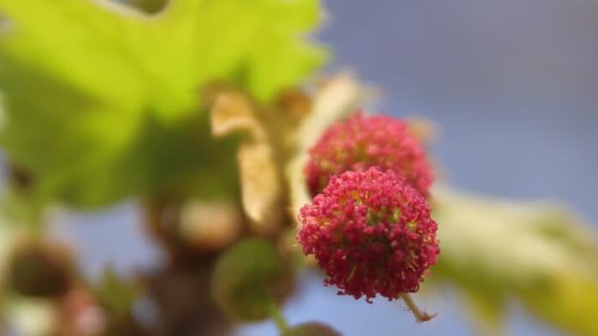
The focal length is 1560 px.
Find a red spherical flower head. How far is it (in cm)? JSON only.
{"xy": [370, 234], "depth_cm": 13.1}
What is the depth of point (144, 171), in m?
0.176
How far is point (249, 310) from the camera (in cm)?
15.0
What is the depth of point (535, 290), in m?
0.185
